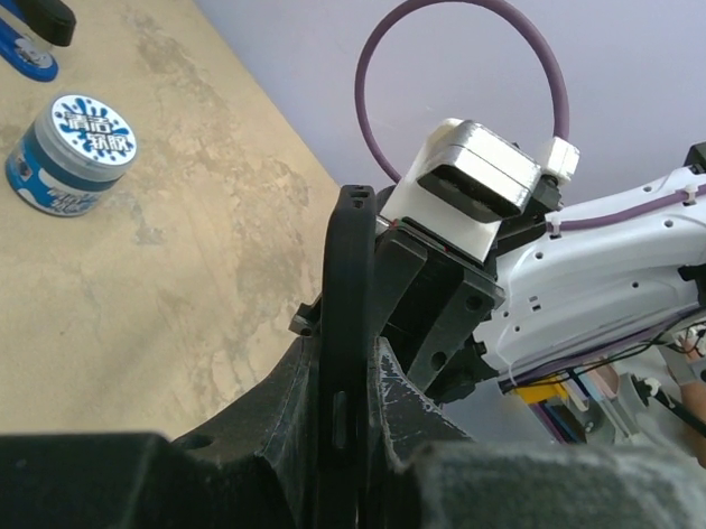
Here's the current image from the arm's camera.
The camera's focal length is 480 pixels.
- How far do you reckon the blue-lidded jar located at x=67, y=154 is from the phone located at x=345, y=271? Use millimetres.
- 288 mm
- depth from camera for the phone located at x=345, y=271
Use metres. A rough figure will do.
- 0.12 m
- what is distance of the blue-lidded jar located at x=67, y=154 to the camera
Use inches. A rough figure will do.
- 12 in
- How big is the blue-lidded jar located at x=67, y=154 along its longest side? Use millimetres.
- 90 mm
